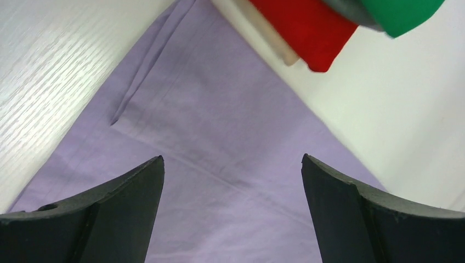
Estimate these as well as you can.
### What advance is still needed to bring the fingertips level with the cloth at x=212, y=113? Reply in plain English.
7.4cm more.

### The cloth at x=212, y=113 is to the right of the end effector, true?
No.

